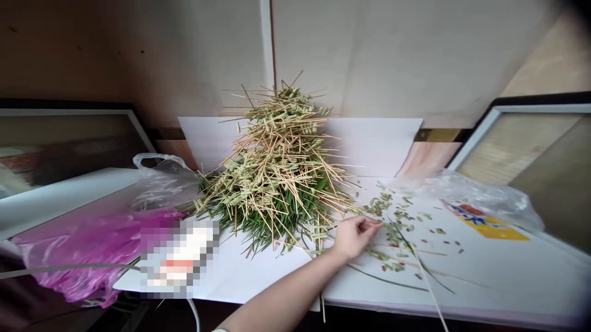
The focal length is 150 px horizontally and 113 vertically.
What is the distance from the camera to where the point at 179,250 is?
1.180ft

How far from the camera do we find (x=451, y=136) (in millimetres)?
685

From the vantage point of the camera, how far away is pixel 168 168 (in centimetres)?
46.1

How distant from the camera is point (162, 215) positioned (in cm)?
43.4

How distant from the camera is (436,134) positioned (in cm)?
75.0

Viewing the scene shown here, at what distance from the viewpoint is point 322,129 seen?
501 millimetres

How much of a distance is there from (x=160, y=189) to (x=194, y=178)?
0.10 m

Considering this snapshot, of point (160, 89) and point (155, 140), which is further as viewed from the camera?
point (155, 140)

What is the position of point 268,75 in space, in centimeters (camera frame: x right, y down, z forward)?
(-7.8, -46.7, 55.3)

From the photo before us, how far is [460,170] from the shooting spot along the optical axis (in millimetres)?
616

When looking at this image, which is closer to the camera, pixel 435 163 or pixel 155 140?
pixel 435 163

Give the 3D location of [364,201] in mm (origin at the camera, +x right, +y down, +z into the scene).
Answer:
(281, 166, 549)

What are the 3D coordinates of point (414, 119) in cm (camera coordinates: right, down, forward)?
(48.1, -25.0, 56.7)

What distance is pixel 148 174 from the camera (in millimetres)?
439

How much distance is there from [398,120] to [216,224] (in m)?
0.80

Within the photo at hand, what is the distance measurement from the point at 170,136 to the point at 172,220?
1.917 ft

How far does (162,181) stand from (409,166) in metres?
0.98

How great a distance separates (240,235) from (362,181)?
1.974 ft

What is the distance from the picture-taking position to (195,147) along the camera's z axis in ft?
2.54

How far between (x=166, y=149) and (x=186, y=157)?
0.11 m
